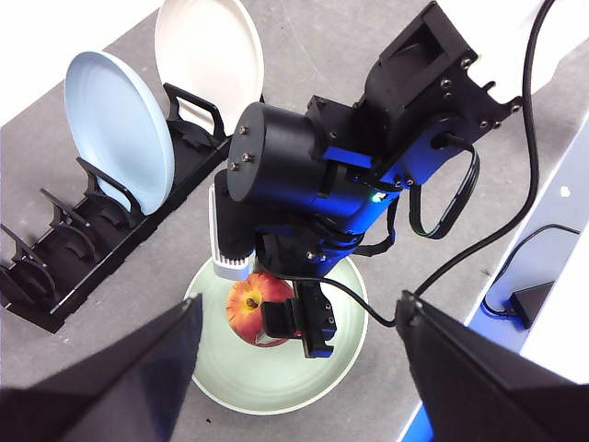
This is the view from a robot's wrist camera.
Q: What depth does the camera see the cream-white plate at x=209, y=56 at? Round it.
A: 59 centimetres
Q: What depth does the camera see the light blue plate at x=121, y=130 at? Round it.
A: 53 centimetres
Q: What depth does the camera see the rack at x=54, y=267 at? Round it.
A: 52 centimetres
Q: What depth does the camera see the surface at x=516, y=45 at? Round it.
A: 19 centimetres
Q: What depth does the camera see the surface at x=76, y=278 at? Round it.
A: 51 centimetres
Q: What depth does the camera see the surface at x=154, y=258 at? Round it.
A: 52 centimetres
